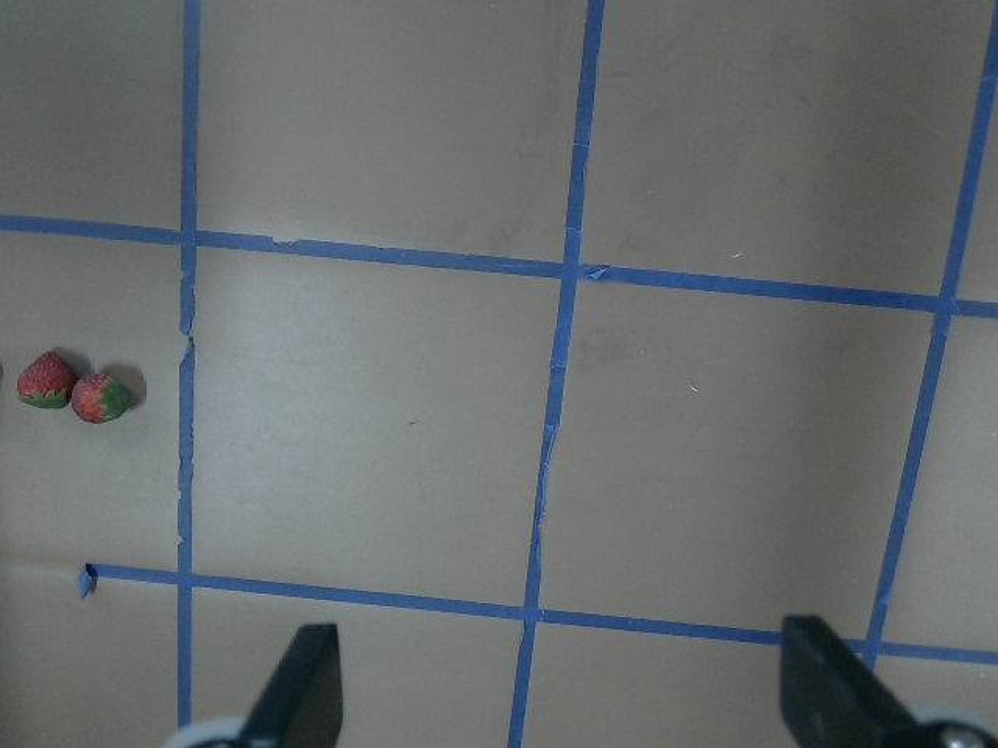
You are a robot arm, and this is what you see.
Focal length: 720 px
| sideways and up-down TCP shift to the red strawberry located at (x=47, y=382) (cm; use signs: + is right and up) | [-30.4, 2.2] |
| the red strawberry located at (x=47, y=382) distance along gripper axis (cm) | 29.9 |
